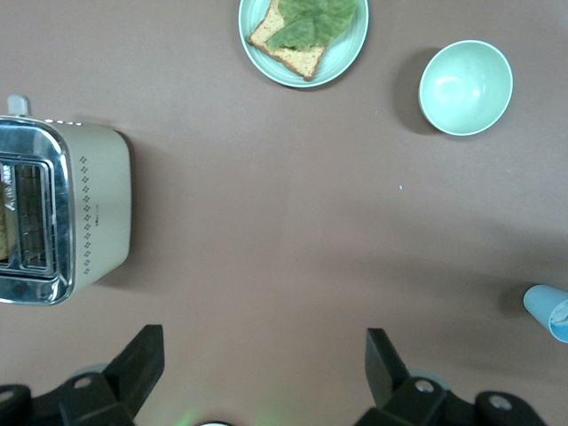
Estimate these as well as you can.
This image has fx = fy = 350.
Q: how far should the hand go to the side and up or down to be in front of the toaster
Round it.
A: Left 27 cm / up 7 cm
